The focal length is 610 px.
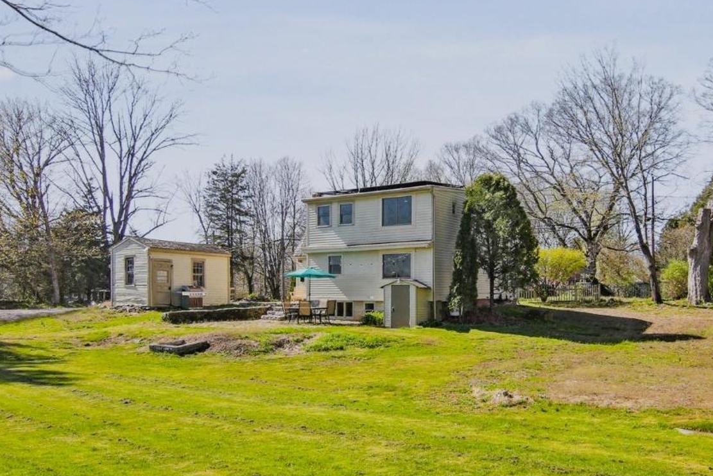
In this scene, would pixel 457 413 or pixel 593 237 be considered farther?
pixel 593 237

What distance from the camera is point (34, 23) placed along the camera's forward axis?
4.24 metres

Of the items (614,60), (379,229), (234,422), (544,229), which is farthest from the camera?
(544,229)

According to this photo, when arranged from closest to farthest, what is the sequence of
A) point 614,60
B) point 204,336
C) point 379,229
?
point 204,336, point 379,229, point 614,60

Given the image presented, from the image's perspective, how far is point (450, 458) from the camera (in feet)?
21.7

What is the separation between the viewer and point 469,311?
909 inches

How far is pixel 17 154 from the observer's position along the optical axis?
37.9 metres

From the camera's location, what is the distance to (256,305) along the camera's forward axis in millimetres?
29768

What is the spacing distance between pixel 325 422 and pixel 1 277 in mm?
37250

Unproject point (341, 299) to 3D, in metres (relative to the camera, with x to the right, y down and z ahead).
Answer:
(-0.51, 2.60, 25.91)

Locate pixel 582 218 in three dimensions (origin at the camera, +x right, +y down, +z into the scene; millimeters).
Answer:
(13441, -1140, 34976)

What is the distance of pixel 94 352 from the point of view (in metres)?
18.4

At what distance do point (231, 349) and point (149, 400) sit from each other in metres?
7.00

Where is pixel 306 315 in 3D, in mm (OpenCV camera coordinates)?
(-1875, 3063, 24602)

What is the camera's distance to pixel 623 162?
104 ft

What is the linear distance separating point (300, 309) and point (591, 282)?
61.1ft

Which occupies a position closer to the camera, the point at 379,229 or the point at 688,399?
the point at 688,399

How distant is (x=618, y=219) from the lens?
3424 centimetres

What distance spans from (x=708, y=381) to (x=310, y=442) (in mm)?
8493

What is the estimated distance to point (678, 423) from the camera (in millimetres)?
8295

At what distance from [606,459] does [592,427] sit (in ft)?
6.46

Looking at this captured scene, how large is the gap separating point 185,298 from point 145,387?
17.9 m

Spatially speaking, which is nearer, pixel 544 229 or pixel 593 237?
pixel 593 237
